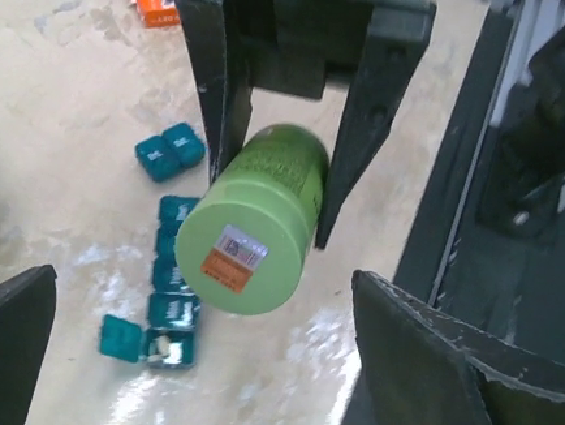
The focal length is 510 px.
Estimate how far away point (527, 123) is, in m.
0.472
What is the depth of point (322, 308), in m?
0.424
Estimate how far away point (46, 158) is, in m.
0.477
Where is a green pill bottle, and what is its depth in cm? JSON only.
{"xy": [242, 244], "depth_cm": 18.5}
